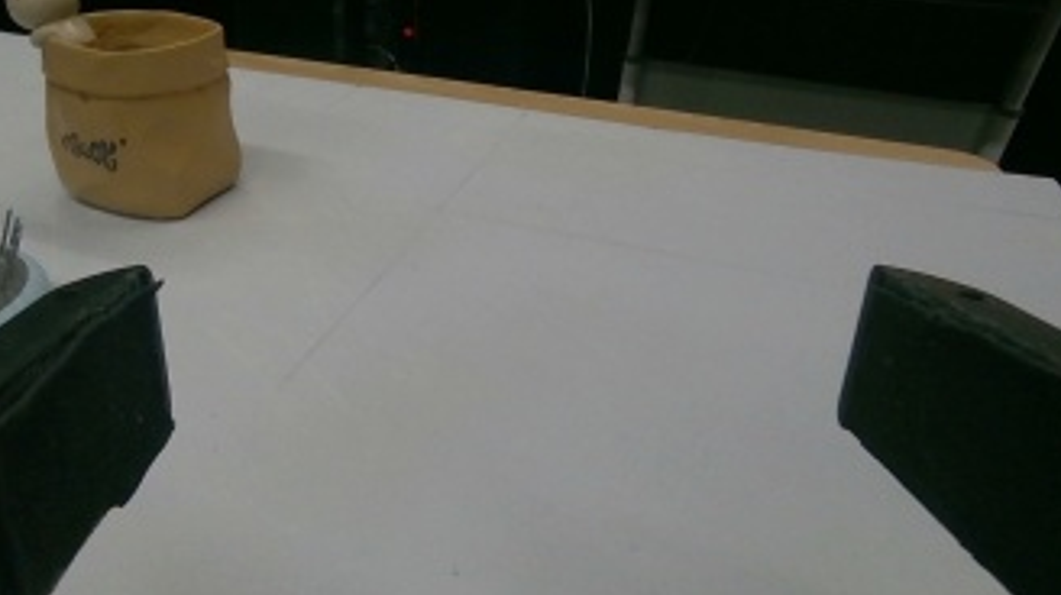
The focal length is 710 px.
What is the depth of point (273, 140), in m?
0.40
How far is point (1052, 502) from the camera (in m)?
0.06
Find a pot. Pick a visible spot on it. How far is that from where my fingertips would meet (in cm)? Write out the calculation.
Where the fingertips would meet: pixel (500, 312), depth ≈ 11.2 cm
Pot: pixel (140, 118), depth ≈ 29.0 cm
Forward = object depth - fingertip depth = 29.0 - 11.2 = 17.8 cm
Right of the fingertips ≈ -13.5 cm
Down from the fingertips ≈ -7.0 cm
Straight-line distance = √(forward² + right² + down²) = √(17.8² + (-13.5)² + (-7.0)²) = 23.4 cm
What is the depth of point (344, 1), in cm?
183.9
